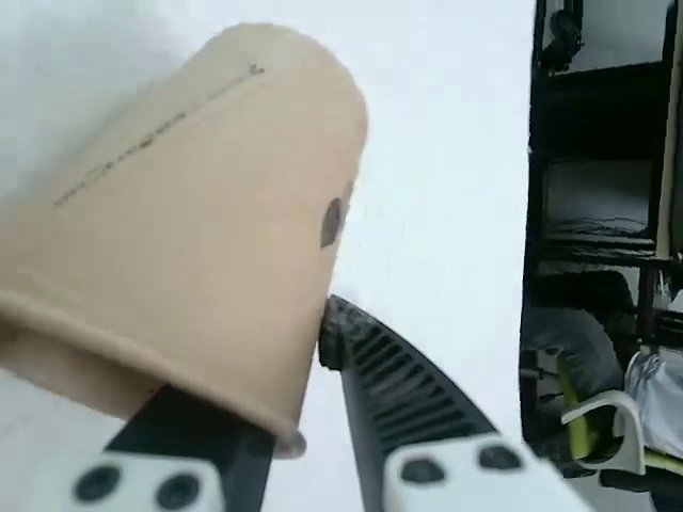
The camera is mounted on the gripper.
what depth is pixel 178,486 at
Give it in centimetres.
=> 7.4 cm
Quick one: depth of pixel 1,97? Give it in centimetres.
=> 11.7 cm
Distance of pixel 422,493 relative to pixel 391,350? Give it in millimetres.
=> 42 mm
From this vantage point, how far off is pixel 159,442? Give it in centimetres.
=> 8.4 cm
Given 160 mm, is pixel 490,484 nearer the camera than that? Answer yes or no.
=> Yes
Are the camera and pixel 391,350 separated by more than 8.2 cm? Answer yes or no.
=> Yes
